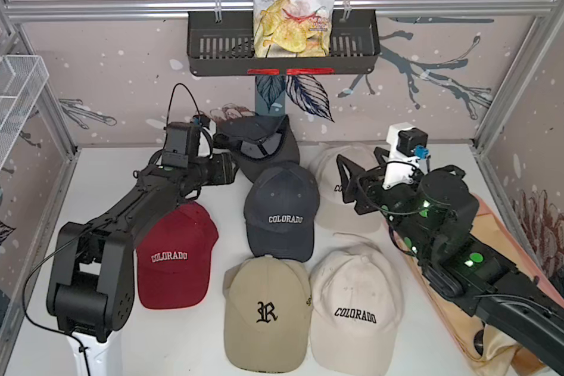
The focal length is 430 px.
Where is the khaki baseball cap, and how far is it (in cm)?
(267, 299), 85.8 cm
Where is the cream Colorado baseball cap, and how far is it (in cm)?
(358, 300), 86.2 cm
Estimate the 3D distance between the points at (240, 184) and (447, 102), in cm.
62.0
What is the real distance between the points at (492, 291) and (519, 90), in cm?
80.1
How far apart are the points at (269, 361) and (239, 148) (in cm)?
58.5
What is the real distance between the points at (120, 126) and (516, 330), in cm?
105.3
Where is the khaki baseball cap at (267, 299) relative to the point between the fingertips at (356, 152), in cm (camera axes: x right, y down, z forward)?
-14.3, 28.1, 13.9
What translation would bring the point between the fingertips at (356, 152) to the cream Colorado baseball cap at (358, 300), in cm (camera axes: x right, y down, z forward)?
3.7, 28.3, 14.3
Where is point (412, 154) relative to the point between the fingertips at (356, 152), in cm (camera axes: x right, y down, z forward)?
4.3, 1.1, -13.8
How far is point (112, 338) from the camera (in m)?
0.563
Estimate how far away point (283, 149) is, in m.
1.152
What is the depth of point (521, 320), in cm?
49.0
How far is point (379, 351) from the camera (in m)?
0.856
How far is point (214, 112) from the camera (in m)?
1.209
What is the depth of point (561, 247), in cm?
97.0
